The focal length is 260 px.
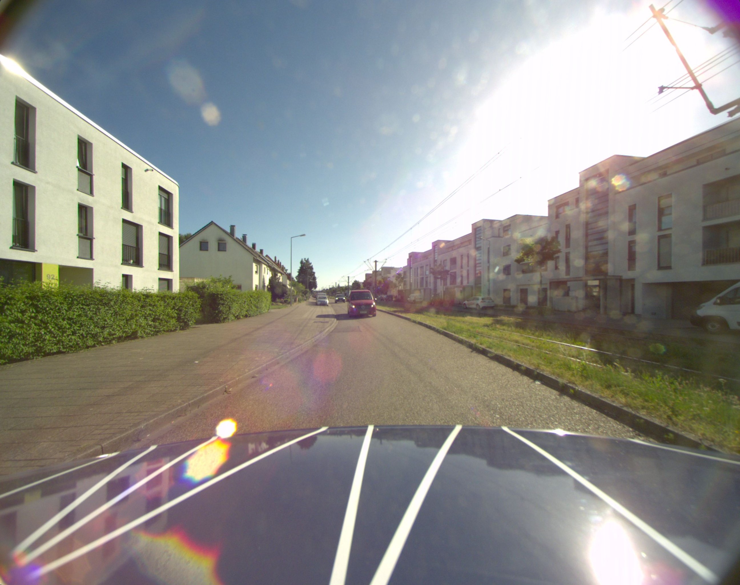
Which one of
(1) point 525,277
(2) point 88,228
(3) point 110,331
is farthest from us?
(1) point 525,277

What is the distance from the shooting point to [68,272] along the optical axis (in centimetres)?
1150

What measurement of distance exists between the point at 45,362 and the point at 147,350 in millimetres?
1775

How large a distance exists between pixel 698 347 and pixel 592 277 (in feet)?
47.6

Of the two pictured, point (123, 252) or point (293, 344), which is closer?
point (293, 344)

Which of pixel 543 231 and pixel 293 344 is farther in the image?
pixel 543 231

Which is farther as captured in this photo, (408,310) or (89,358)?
(408,310)

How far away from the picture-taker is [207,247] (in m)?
36.6

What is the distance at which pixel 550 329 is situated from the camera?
38.7 feet

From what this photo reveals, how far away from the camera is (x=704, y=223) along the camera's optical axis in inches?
649

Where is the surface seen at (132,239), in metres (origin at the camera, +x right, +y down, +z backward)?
(-13.07, -3.05, -14.23)

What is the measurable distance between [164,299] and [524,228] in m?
39.4

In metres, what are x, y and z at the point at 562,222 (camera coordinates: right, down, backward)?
(19.61, -7.45, -26.65)

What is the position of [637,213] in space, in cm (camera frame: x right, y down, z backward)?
(2054, -633, -2009)

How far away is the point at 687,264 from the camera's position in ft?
56.6

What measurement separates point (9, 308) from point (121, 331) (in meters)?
2.61

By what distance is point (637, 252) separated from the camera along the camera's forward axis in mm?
20097

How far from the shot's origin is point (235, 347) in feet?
25.3

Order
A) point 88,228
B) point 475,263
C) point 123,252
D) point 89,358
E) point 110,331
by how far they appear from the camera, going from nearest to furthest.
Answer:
1. point 89,358
2. point 110,331
3. point 88,228
4. point 123,252
5. point 475,263

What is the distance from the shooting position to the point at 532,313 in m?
21.5

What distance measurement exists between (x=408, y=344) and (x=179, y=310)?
8.66 m

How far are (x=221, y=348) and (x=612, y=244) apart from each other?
95.1 ft

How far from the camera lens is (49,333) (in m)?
5.78
